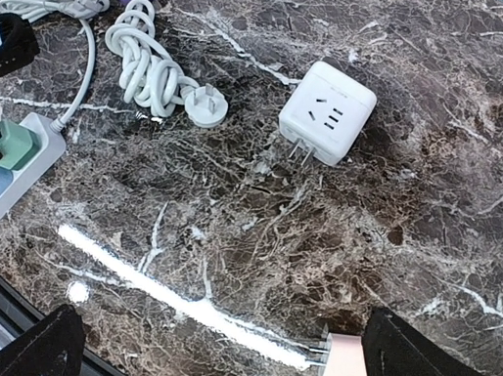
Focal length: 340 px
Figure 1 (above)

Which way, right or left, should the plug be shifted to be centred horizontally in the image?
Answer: left
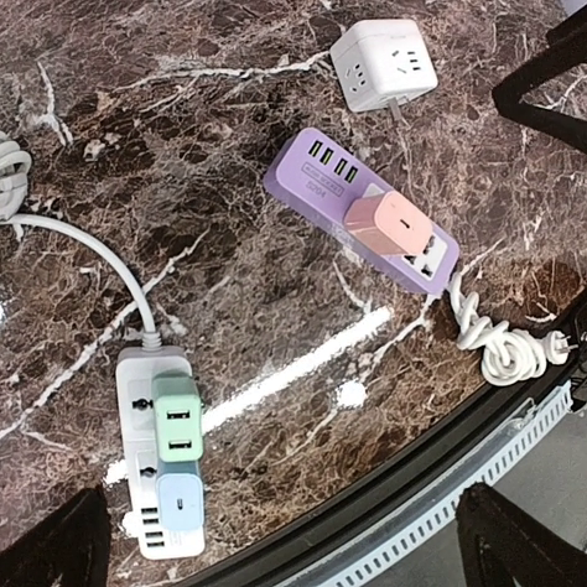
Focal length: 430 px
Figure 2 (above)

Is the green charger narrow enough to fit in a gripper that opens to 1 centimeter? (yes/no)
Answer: no
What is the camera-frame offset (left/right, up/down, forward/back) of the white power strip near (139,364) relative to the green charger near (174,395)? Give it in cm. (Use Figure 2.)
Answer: 3.1 centimeters to the left / 1.0 centimeters up / 3.5 centimeters forward
